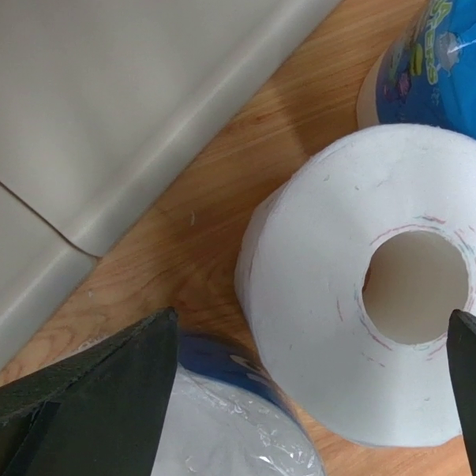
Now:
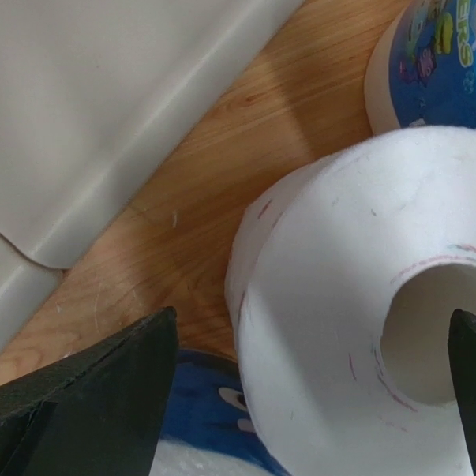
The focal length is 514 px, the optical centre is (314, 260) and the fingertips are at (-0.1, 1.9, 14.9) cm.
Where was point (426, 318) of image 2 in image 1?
[400, 276]
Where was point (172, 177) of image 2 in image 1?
[192, 182]
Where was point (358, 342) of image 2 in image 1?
[344, 290]
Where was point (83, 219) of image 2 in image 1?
[117, 212]
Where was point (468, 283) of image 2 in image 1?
[433, 248]
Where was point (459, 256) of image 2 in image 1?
[424, 225]
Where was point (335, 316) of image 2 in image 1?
[326, 268]
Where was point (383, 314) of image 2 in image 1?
[364, 268]
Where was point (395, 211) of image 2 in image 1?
[373, 187]
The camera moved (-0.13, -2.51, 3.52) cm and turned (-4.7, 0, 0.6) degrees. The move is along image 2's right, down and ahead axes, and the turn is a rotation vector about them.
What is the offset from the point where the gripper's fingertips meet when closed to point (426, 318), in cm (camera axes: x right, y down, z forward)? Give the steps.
In image 1: (400, 276)
Lens distortion: small
Corrected for the turn = (400, 276) rotated by (4.7, 0, -0.6) degrees = (400, 233)
Shift in y = 233 - 318 = -85 px
Pixels from centre = 233 - 260 = -27 px
Depth = (focal length * move down - pixels from centre * move ahead) / shift = (514 * (-2.51) - (-27) * 3.52) / (-85) = (-1290.14 - (-95.04)) / (-85) = -1195.1 / (-85) = 14.1 cm
Right of the camera = (x - centre x) * depth / focal length = (426 - 314) * 14.1 / 514 = 3.1 cm
Down from the camera = (y - centre y) * depth / focal length = (318 - 260) * 14.1 / 514 = 1.6 cm
Offset = (right, down, depth) - fingertips = (3.1, 1.6, 14.1) - (-0.1, 1.9, 14.9) = (3.2, -0.3, -0.8) cm
Between the fingers? maybe
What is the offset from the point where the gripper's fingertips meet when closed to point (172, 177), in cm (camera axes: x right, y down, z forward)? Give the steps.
In image 1: (192, 182)
Lens distortion: small
Corrected for the turn = (192, 182) rotated by (4.7, 0, -0.6) degrees = (189, 140)
Shift in y = 140 - 177 = -37 px
Pixels from centre = 140 - 260 = -120 px
Depth = (focal length * move down - pixels from centre * move ahead) / shift = (514 * (-2.51) - (-120) * 3.52) / (-37) = (-1290.14 - (-422.4)) / (-37) = -867.74 / (-37) = 23.5 cm
Right of the camera = (x - centre x) * depth / focal length = (172 - 314) * 23.5 / 514 = -6.5 cm
Down from the camera = (y - centre y) * depth / focal length = (177 - 260) * 23.5 / 514 = -3.8 cm
Offset = (right, down, depth) - fingertips = (-6.5, -3.8, 23.5) - (-0.1, 1.9, 14.9) = (-6.4, -5.7, 8.6) cm
Between the fingers? no
